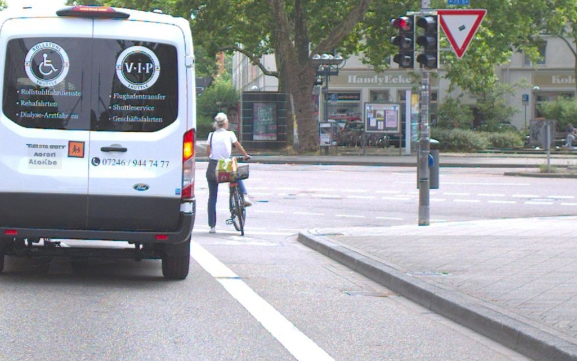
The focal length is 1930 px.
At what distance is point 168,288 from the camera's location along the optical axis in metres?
17.7

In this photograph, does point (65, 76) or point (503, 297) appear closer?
point (503, 297)

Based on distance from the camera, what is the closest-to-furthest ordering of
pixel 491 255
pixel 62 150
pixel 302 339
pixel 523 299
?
pixel 302 339 < pixel 523 299 < pixel 62 150 < pixel 491 255

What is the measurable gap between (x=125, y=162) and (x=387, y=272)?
3.37 m

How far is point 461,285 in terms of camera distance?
678 inches

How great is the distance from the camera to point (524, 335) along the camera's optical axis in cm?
1367

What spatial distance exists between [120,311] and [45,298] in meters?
1.12

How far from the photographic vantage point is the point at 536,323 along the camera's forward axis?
14.1m

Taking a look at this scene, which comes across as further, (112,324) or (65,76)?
(65,76)

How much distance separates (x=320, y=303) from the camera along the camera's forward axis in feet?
54.7

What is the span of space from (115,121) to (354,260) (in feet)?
16.1

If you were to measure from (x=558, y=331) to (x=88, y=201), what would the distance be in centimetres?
531

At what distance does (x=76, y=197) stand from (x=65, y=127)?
64cm

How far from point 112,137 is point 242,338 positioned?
4.03 m

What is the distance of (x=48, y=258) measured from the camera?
60.4 feet

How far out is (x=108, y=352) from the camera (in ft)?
41.1

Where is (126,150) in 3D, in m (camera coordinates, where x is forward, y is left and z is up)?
(17.32, 1.46, 0.27)

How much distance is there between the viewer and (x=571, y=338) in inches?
509

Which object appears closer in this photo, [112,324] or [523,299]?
[112,324]

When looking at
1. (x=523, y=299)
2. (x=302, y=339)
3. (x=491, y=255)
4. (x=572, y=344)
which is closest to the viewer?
(x=572, y=344)

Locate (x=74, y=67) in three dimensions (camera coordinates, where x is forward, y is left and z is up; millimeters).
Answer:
(17558, 1955, 1030)

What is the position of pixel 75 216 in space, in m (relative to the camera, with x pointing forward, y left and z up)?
(17.36, 1.92, -0.33)

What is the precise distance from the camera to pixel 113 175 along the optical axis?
17339 mm
